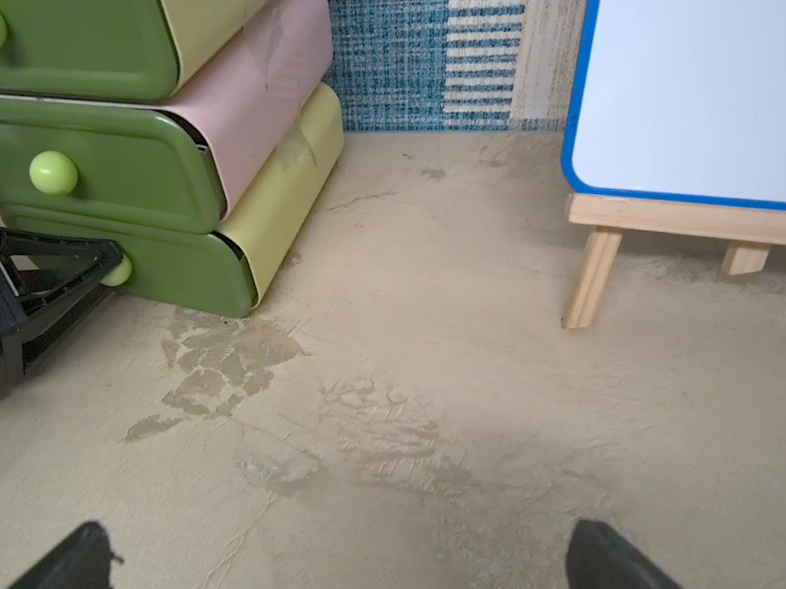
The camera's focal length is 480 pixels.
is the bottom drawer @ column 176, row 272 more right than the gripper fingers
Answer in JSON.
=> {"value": false}
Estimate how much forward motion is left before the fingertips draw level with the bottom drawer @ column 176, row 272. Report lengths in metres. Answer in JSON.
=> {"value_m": 0.234}
